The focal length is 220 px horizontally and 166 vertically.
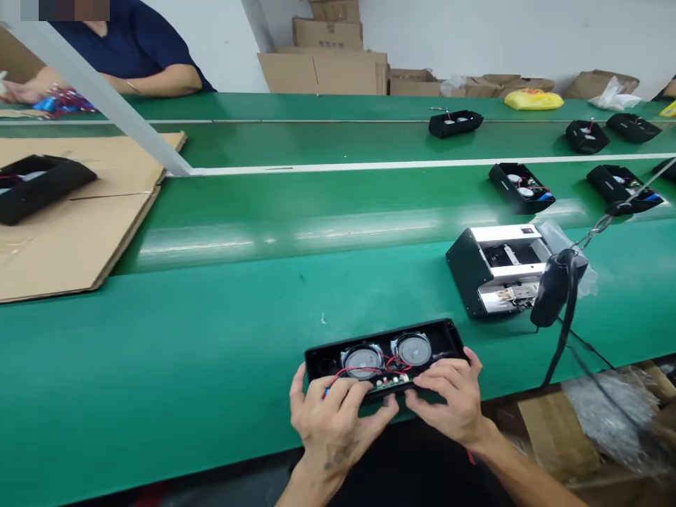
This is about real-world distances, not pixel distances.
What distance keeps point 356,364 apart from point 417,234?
0.374m

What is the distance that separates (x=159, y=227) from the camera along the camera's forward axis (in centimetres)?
66.5

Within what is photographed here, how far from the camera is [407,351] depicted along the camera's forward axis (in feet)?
1.049

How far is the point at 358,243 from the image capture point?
20.51 inches

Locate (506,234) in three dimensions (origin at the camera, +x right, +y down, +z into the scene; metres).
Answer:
(0.280, -0.042, 0.315)

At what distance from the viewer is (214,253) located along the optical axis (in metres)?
0.576

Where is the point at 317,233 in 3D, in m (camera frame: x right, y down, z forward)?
(-0.045, -0.066, 0.575)

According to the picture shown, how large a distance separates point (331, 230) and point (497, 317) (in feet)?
1.459

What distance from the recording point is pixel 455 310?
38.6 cm

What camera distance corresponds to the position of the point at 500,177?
1.813 feet

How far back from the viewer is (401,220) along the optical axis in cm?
54.9

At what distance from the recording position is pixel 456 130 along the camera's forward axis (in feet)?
2.598

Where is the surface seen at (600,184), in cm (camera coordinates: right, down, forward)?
(83.6, -29.8, 51.9)

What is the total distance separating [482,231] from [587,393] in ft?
2.892

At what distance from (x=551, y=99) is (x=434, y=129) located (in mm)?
733

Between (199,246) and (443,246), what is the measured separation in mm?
556

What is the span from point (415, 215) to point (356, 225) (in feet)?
0.531

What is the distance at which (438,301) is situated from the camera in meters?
0.402
